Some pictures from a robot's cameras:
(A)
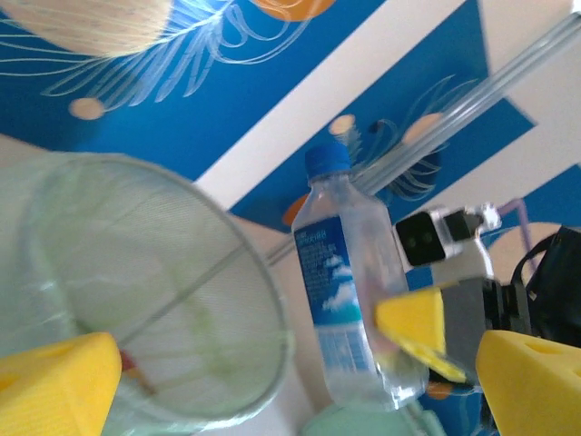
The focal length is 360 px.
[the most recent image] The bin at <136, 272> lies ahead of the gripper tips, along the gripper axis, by 31.1 centimeters.
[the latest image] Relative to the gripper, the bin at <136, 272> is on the left.
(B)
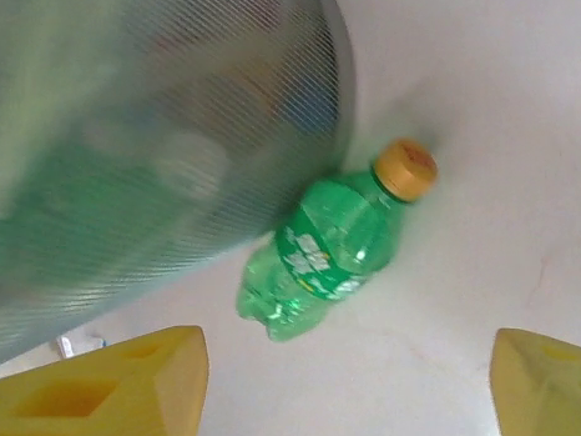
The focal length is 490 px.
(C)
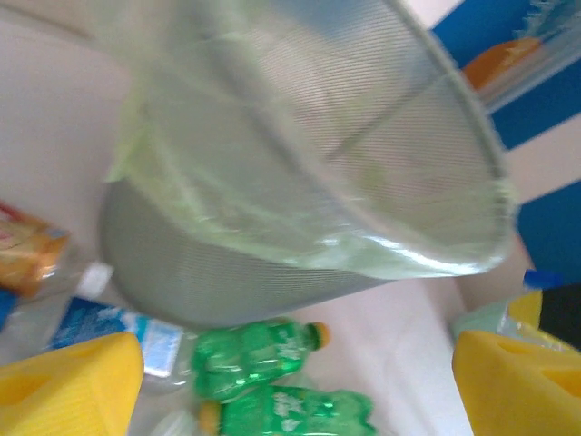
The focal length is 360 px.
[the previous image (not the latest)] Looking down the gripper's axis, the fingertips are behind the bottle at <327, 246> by 14.7 centimeters.
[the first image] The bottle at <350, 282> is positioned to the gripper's right.
